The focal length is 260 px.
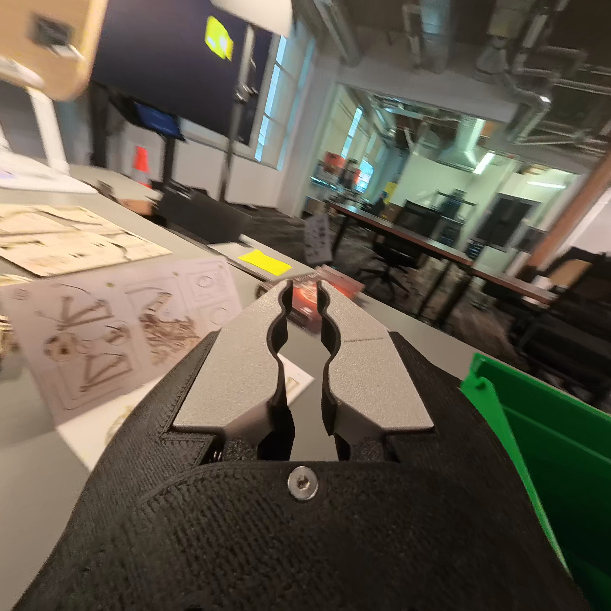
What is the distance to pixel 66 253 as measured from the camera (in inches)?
11.71

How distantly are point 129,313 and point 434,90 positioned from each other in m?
5.365

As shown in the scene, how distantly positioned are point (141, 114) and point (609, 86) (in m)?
5.227

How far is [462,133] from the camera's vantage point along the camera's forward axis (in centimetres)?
488.8

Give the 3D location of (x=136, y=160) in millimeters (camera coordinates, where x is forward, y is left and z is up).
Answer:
(1334, 877, 754)

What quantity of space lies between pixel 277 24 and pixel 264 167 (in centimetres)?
449.6

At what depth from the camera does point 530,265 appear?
3.980m

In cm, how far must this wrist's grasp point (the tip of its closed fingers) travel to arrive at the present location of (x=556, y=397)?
17.9

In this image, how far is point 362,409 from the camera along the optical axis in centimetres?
6.8

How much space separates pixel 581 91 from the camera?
337.9 cm

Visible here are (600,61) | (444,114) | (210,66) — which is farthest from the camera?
(444,114)

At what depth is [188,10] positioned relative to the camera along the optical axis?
4.404 feet

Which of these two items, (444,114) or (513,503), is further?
(444,114)

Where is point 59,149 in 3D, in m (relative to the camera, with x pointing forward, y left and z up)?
(0.476, 0.456, 0.289)

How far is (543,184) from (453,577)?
21.965 feet

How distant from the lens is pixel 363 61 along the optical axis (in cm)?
419.9

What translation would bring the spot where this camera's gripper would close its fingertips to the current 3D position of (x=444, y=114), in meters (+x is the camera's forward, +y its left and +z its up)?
(4.380, -2.457, 3.366)

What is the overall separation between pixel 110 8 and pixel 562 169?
5946 mm

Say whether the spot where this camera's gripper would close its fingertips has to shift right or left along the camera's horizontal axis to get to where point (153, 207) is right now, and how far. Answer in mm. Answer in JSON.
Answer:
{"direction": "left", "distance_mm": 361}

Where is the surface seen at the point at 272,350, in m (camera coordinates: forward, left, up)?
(0.088, 0.011, -0.015)

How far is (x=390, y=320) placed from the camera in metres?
0.451

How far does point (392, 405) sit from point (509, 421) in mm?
170

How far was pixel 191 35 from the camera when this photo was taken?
140.9cm

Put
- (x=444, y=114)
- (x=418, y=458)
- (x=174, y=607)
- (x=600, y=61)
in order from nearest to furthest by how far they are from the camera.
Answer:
1. (x=174, y=607)
2. (x=418, y=458)
3. (x=600, y=61)
4. (x=444, y=114)

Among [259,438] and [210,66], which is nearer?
[259,438]

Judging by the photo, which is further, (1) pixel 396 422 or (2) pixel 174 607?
(1) pixel 396 422

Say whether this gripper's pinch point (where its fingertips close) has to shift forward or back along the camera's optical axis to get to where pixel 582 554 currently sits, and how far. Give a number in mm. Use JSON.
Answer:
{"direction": "forward", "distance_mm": 28}
